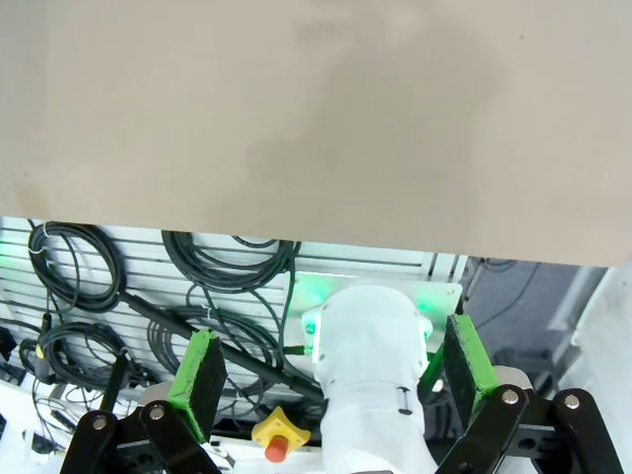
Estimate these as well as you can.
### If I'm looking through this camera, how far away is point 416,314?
51.7 centimetres or so.

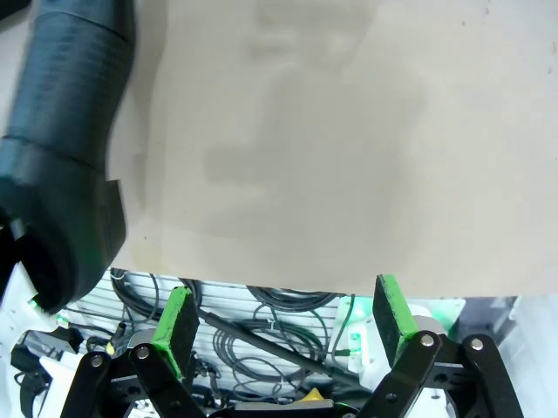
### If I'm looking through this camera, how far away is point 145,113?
24.2 centimetres or so.

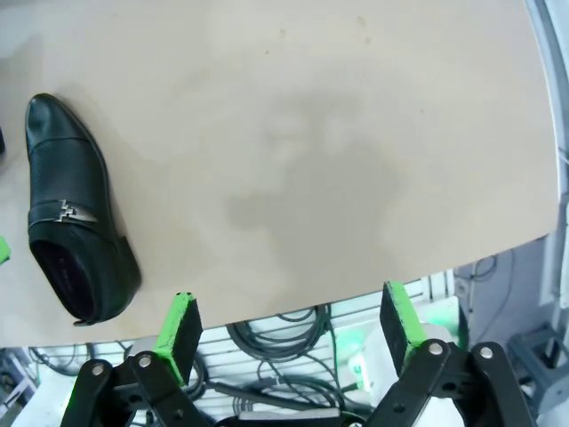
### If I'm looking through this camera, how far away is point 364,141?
30.7 centimetres or so.

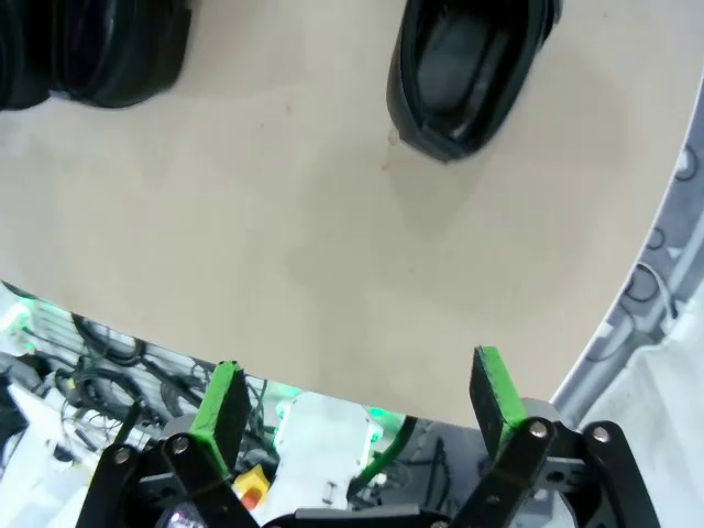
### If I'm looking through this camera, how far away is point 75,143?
31.7 centimetres or so.

